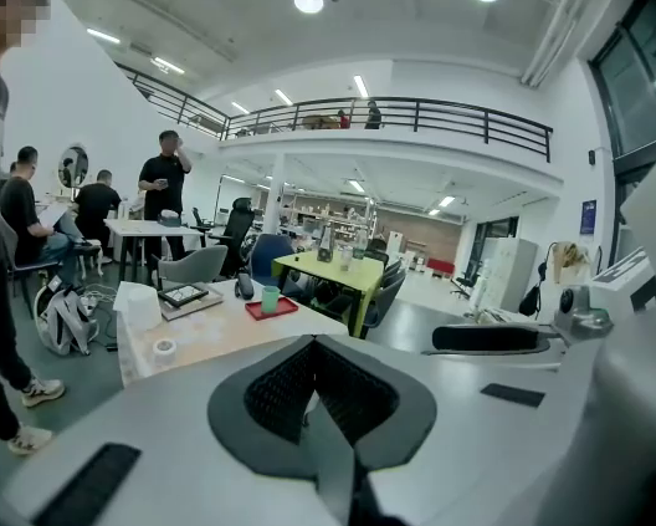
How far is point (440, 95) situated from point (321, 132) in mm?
2387

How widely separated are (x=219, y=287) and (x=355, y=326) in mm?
779

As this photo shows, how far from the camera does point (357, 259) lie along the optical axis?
1.258m

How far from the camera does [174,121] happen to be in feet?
9.109

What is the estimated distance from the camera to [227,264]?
175.1 cm

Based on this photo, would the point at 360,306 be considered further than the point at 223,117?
No

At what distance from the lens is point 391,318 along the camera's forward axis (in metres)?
2.914

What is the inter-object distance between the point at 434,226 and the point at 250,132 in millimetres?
5995

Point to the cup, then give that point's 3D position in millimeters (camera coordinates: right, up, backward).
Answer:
(270, 297), at (-207, -128, -654)

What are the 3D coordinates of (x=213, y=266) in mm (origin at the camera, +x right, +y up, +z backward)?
(-712, -34, -1045)

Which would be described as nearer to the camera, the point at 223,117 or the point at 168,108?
the point at 168,108

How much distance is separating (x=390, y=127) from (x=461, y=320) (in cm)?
388.6

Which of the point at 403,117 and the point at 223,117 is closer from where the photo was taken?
the point at 403,117

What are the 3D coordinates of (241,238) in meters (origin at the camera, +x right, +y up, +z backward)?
(-0.872, 0.243, -1.763)

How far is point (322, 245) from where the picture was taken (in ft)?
4.500

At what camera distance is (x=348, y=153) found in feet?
9.860

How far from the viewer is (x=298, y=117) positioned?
11.158 feet

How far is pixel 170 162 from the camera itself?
1.387 meters
